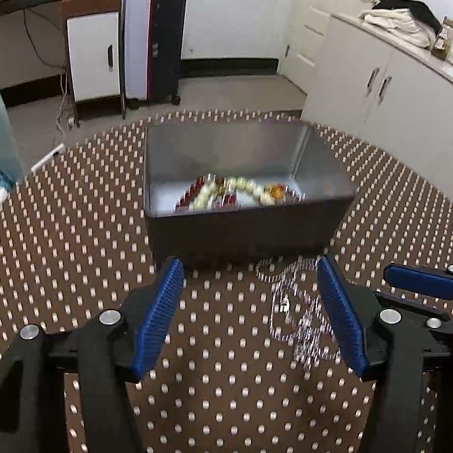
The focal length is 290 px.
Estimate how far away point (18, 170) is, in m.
0.544
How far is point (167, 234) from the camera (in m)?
0.163
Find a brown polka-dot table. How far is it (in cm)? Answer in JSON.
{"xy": [61, 227], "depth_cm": 19.8}
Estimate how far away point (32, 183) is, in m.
0.222
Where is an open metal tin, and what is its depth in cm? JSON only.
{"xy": [248, 222], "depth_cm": 17.4}
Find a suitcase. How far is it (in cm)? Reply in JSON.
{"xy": [155, 40], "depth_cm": 133.5}
